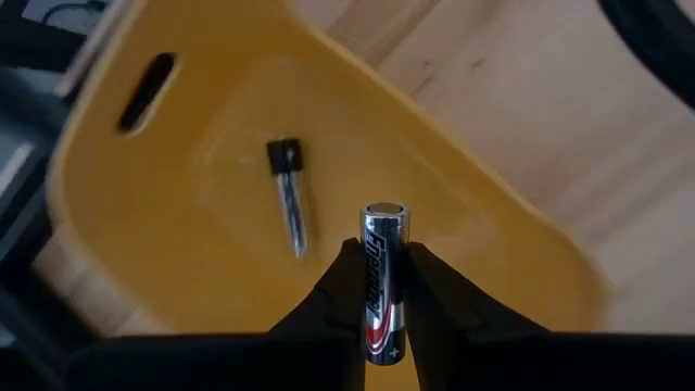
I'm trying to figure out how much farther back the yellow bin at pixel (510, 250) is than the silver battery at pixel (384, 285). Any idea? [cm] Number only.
4.8
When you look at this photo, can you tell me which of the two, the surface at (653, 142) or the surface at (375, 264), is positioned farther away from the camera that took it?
surface at (653, 142)
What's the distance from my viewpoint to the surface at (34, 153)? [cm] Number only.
14.4
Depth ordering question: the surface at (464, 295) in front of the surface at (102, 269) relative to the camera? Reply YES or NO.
YES
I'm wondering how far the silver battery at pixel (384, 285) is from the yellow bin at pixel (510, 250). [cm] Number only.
7.4
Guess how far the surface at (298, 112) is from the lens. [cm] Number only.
14.7
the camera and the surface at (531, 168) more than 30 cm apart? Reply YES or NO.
NO
